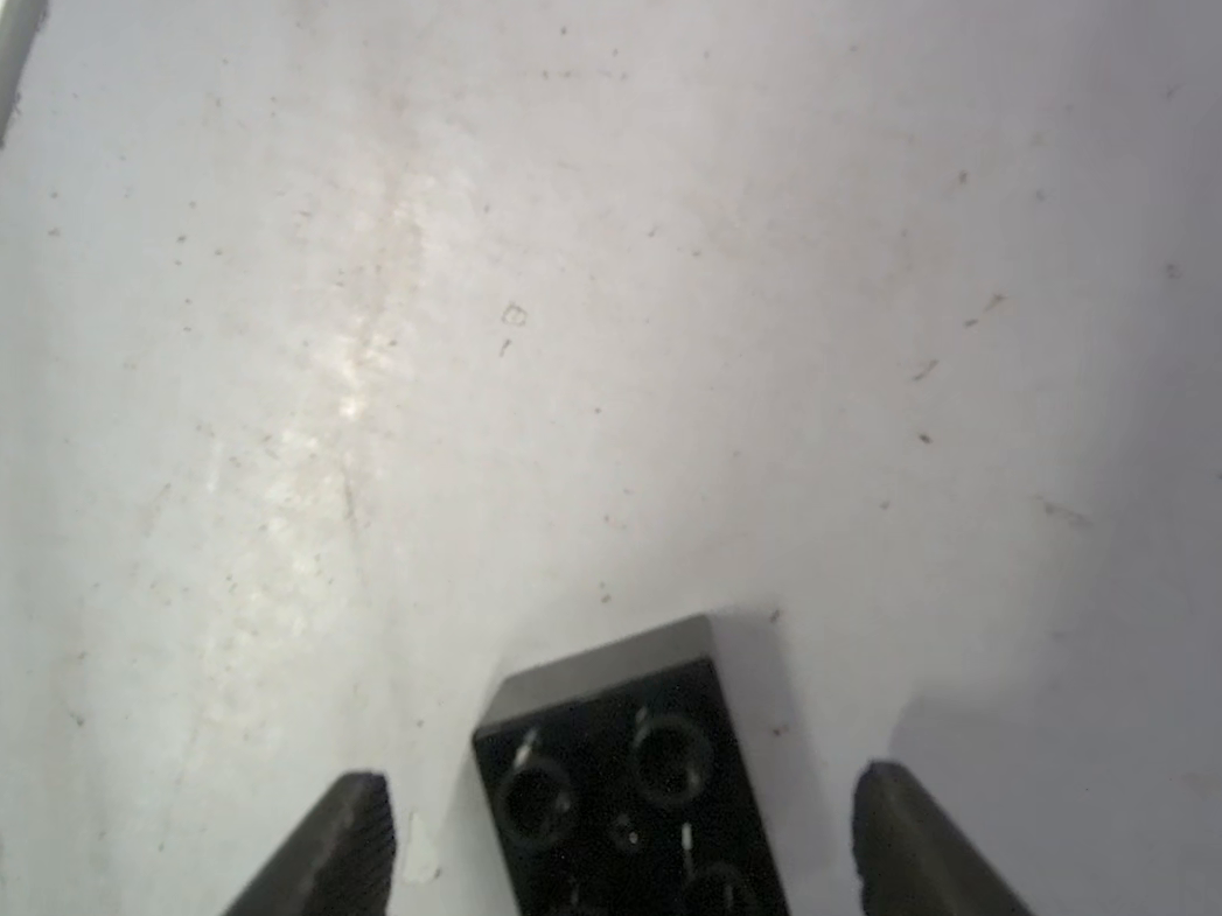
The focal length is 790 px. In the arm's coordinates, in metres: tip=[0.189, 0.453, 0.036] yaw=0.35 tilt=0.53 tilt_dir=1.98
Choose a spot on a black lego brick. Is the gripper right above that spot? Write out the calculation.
Black lego brick: pixel (627, 809)
Where the gripper would land: (618, 813)
Error right in the image ≈ 0.001 m
Error up in the image ≈ 0.001 m
Image right, in the arm's axes = (cos(yaw), sin(yaw)) = (cos(0.35), sin(0.35)) = (0.939, 0.343)
Image up, in the arm's axes = (-sin(yaw), cos(yaw)) = (-0.343, 0.939)
Move = error right × image right + error up × image up = 0.001 × (0.939, 0.343) + 0.001 × (-0.343, 0.939) = (0.001, 0.001) m
Goal = tip + move = (0.189, 0.453) + (0.001, 0.001) = (0.190, 0.454) m
Distance to move = √(0.001² + 0.001²) = 0.001 m
Lined up (within 0.02 m)? 0.001 < 0.02, so yes
